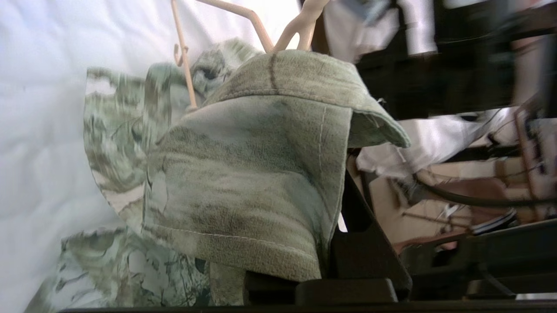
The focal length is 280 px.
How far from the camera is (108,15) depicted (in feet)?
1.197

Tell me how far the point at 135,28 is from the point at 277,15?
26.4cm

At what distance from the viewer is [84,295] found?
0.286 meters

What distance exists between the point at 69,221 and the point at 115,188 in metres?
0.054

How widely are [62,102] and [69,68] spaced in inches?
1.66

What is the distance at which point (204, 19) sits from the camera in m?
0.423

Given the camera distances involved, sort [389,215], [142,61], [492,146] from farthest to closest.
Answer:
[389,215] → [492,146] → [142,61]

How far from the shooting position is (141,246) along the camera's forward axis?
0.324 meters

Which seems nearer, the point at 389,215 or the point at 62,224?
the point at 62,224

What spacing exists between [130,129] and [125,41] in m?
0.120

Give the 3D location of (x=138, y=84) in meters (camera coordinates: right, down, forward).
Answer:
(-0.184, -0.101, 0.370)

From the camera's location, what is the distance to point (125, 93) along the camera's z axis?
1.173ft

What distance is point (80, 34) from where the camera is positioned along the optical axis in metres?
0.341

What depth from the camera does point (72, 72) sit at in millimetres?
328

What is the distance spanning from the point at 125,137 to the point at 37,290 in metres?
0.177

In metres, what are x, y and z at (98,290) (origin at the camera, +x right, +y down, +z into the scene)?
(-0.189, 0.136, 0.294)

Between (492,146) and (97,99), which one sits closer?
(97,99)

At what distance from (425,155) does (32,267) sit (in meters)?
1.037

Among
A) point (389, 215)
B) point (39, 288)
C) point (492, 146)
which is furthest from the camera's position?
point (389, 215)

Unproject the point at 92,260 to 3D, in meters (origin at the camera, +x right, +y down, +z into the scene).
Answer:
(-0.198, 0.106, 0.300)

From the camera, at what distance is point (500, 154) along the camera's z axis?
4.076ft

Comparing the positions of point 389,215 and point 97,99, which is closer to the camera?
point 97,99

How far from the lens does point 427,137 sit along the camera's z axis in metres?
0.958
